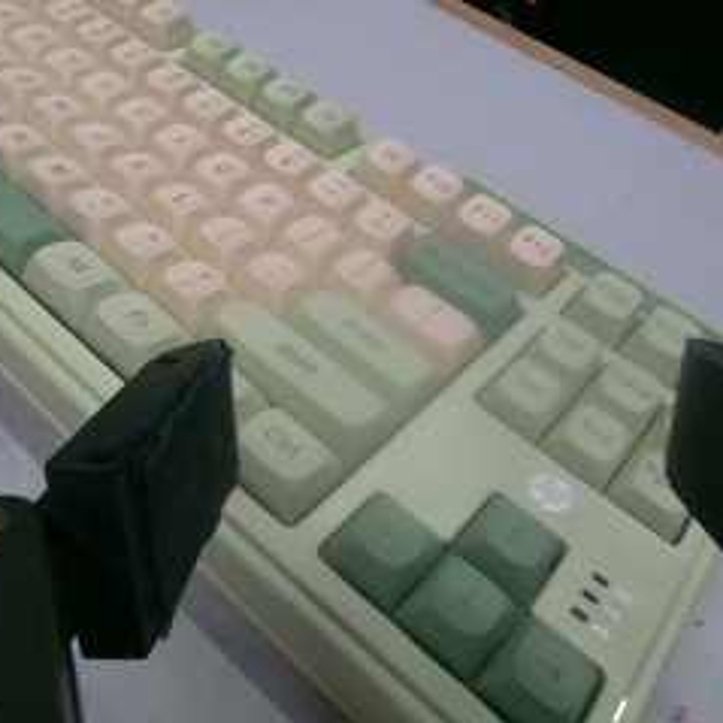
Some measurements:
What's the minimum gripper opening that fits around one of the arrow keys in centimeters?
1.7
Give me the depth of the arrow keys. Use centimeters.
12.6
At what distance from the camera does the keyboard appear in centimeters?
15.8
